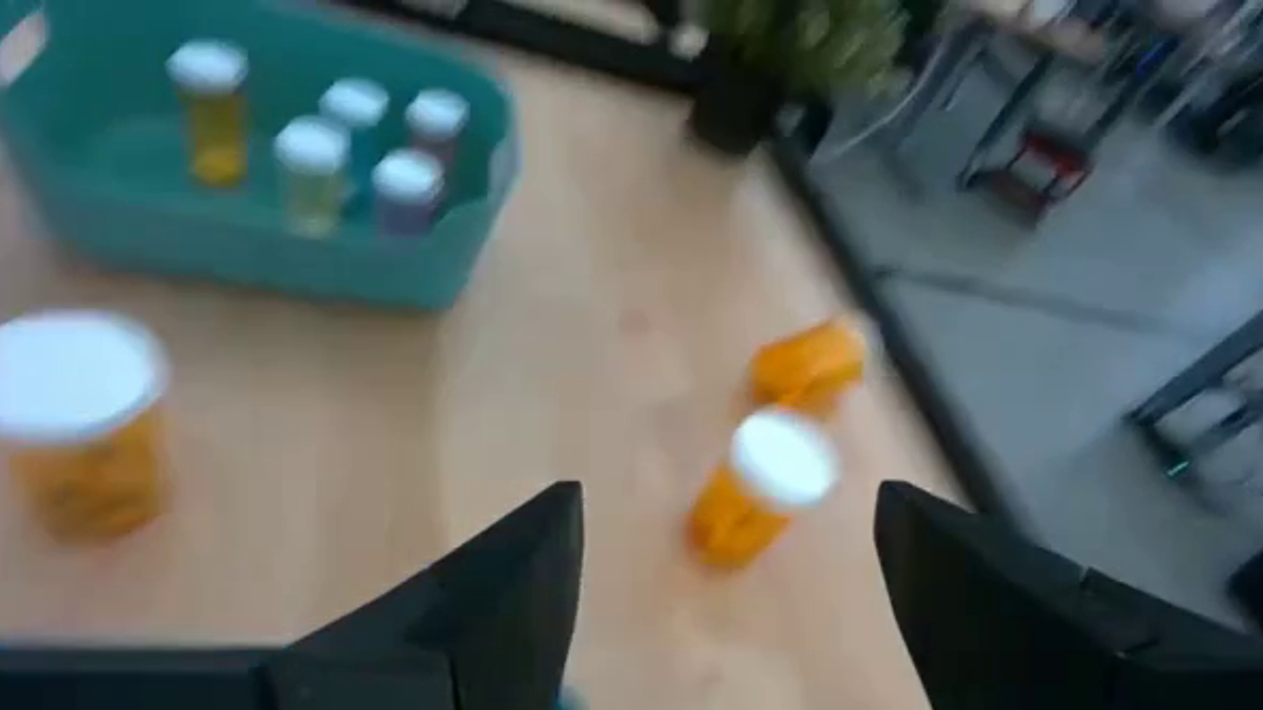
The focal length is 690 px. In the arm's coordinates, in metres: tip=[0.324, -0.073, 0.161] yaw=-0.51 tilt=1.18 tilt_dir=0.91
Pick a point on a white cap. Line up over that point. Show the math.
White cap: at (71, 371)
Where the gripper would land: below the image
Offset right in the image: about -0.153 m
Offset up in the image: about 0.077 m
Image right, in the arm's axes = (cos(yaw), sin(yaw)) = (cos(-0.51), sin(-0.51)) = (0.873, -0.488)
Image up, in the arm's axes = (-sin(yaw), cos(yaw)) = (0.488, 0.873)
Move = offset right * image right + offset up * image up = -0.153 * (0.873, -0.488) + 0.077 * (0.488, 0.873) = (-0.096, 0.142) m
Target = tip + move = (0.324, -0.073) + (-0.096, 0.142) = (0.228, 0.069) m
Distance to move = sqrt((-0.096)^2 + 0.142^2) = 0.171 m
Lined up already (within 0.02 m)? 0.171 >= 0.02, so no
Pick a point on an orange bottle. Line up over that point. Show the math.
Orange bottle: at (774, 477)
Where the gripper would land: below the image
Offset right in the image: about 0.074 m
Offset up in the image: about 0.105 m
Image right, in the arm's axes = (cos(yaw), sin(yaw)) = (cos(-0.51), sin(-0.51)) = (0.873, -0.488)
Image up, in the arm's axes = (-sin(yaw), cos(yaw)) = (0.488, 0.873)
Move = offset right * image right + offset up * image up = 0.074 * (0.873, -0.488) + 0.105 * (0.488, 0.873) = (0.116, 0.056) m
Target = tip + move = (0.324, -0.073) + (0.116, 0.056) = (0.440, -0.017) m
Distance to move = sqrt(0.116^2 + 0.056^2) = 0.129 m
Lined up already (within 0.02 m)? 0.129 >= 0.02, so no
